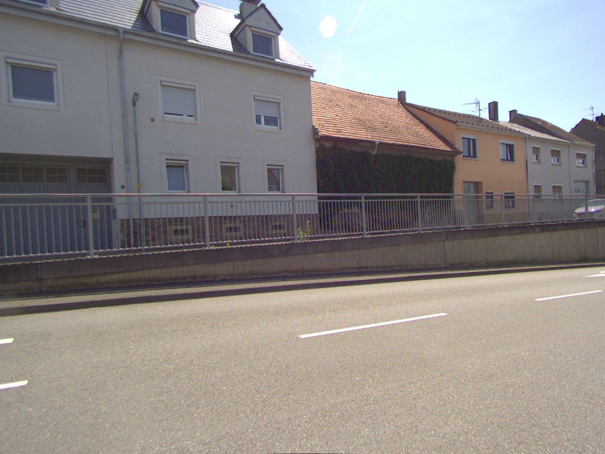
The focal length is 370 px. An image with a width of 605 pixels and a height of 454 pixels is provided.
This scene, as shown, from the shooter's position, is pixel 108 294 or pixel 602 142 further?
pixel 602 142

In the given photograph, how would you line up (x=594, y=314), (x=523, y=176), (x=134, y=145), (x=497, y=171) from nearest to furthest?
(x=594, y=314) < (x=134, y=145) < (x=497, y=171) < (x=523, y=176)

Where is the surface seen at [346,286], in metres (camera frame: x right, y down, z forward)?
(1.13, 1.45, 9.49)

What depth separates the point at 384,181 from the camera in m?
20.5

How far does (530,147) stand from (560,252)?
1555cm

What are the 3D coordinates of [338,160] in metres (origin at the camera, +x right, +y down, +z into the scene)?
(1.83, -3.20, 18.79)

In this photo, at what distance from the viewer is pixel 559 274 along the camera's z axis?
12.4 meters

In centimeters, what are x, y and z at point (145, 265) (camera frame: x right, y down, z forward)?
(-351, 84, 840)

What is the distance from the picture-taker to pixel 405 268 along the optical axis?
1240 centimetres

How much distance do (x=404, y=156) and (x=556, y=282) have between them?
12342mm

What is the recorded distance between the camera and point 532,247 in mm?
16509

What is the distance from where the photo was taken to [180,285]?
8520 millimetres

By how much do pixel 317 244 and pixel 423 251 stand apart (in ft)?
14.8

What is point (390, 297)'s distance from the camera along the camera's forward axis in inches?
311

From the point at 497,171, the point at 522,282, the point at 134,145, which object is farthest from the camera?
the point at 497,171

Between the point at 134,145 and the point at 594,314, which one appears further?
the point at 134,145

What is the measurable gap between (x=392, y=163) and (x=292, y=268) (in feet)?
41.2

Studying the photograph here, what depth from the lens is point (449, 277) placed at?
11.4m

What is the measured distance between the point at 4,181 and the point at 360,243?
12426 mm

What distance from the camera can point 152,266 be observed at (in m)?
8.44

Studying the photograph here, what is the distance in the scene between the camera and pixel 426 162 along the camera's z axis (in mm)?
22438

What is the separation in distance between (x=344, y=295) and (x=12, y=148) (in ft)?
37.9

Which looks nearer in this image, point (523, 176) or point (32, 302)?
point (32, 302)
